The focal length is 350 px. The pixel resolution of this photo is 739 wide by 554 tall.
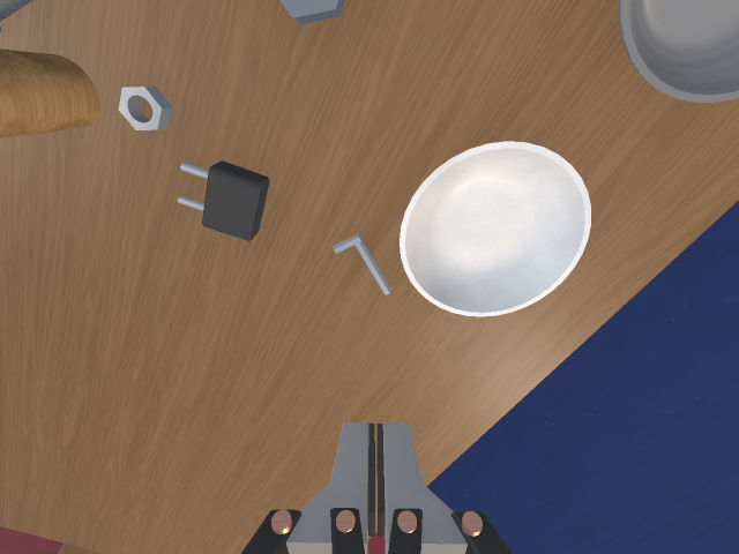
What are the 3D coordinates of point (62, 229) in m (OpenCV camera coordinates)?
(-0.190, -0.030, 0.215)

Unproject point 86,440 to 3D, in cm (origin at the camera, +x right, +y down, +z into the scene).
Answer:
(-25.8, 14.9, 31.5)

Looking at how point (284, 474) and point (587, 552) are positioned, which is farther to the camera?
point (587, 552)

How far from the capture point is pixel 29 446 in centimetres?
32.2

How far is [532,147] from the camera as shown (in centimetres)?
15.9

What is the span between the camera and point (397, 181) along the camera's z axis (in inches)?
7.62

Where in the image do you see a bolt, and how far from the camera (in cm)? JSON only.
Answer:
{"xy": [10, 7], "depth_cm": 15.5}

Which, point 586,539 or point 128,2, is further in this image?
point 586,539

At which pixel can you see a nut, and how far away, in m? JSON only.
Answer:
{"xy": [135, 111], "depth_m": 0.176}

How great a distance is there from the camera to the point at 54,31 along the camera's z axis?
0.543 feet

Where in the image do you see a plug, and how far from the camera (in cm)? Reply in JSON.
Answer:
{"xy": [230, 199], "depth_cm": 18.3}

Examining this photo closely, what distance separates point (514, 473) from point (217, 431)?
0.413m

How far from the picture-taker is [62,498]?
1.190 ft

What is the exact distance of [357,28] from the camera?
0.161 meters

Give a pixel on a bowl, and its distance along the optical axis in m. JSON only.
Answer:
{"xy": [495, 229], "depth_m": 0.201}

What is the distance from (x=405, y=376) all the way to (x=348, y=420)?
0.069 m

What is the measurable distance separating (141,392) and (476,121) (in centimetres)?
31.6

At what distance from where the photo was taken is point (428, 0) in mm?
155

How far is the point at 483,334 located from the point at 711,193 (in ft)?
0.486

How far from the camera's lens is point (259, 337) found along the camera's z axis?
0.250m

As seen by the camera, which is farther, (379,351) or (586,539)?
(586,539)

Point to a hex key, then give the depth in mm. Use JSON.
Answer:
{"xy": [366, 259], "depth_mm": 211}
